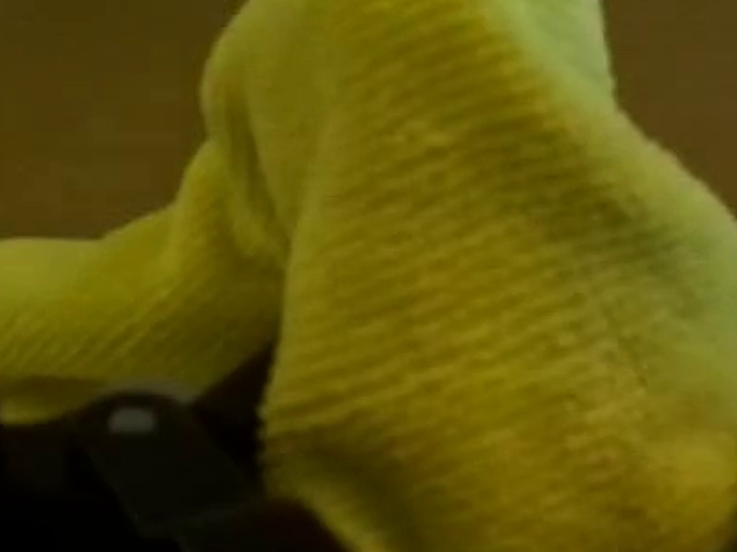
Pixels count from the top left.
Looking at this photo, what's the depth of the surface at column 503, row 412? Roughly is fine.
12 centimeters

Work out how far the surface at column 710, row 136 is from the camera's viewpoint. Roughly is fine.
42 centimeters

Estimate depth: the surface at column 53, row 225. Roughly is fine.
35 centimeters

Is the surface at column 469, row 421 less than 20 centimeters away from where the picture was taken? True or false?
True

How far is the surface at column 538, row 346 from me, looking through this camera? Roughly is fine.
13 centimeters

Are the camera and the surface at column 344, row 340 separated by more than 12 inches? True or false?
False

